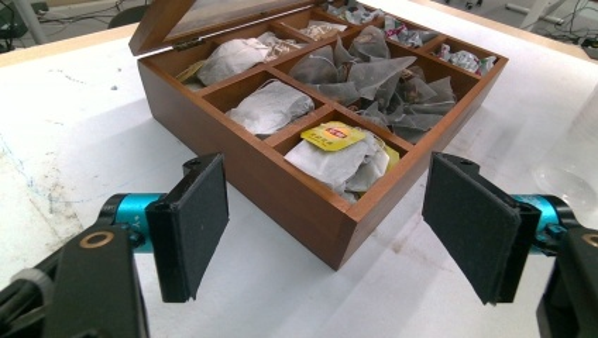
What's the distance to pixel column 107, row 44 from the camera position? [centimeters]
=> 33.8cm
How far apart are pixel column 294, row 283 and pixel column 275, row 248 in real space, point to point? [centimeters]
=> 2.4cm
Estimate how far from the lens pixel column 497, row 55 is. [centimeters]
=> 28.7cm
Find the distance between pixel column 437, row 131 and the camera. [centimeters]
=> 19.0cm
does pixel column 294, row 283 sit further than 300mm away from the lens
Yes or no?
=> no
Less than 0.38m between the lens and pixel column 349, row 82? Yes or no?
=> yes
